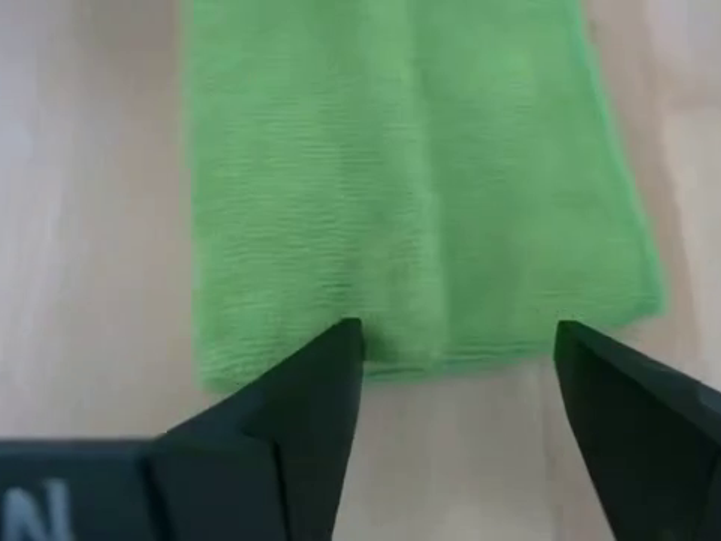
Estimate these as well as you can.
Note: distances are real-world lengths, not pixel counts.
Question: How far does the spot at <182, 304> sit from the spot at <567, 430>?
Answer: Around 0.11 m.

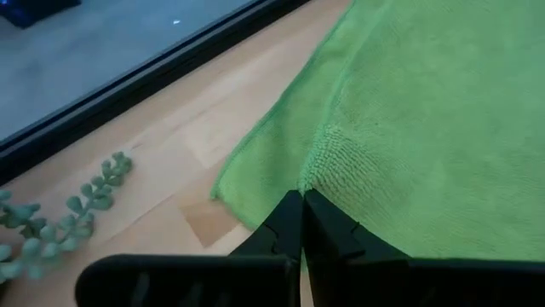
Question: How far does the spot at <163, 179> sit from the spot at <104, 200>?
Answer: Around 0.04 m.

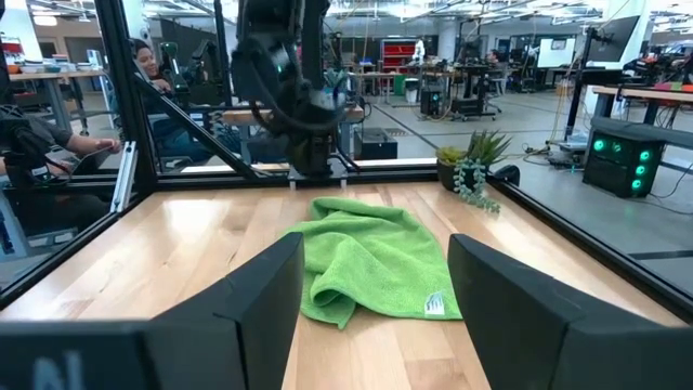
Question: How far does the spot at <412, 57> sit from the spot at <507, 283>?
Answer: Around 4.91 m.

